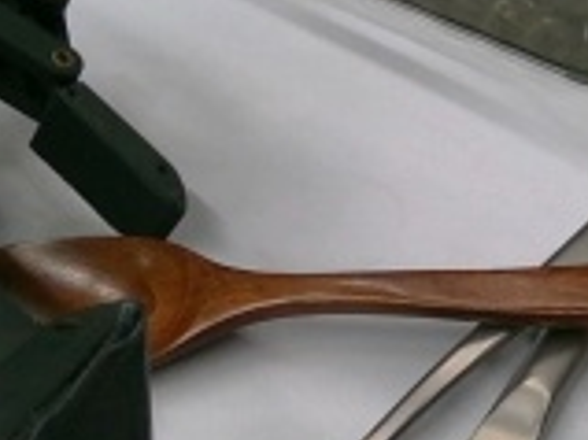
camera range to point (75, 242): 7.5 in
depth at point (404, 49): 10.5 in
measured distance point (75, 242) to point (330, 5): 5.9 in
